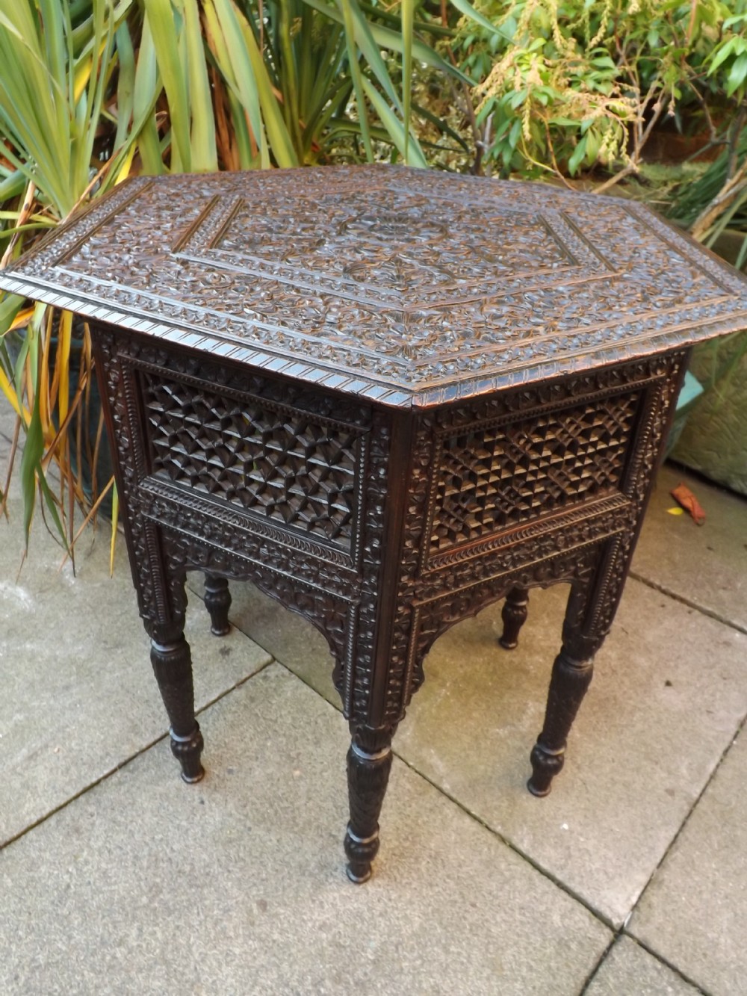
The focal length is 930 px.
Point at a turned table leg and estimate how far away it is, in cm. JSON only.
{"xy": [579, 655], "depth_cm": 109.9}
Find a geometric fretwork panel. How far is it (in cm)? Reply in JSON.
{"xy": [255, 456], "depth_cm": 88.9}
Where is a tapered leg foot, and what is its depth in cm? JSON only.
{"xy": [367, 797], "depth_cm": 104.8}
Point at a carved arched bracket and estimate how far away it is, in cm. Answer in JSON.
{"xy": [282, 592], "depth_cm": 94.8}
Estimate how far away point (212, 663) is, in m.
1.468
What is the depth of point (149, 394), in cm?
90.9
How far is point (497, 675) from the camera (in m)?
1.465
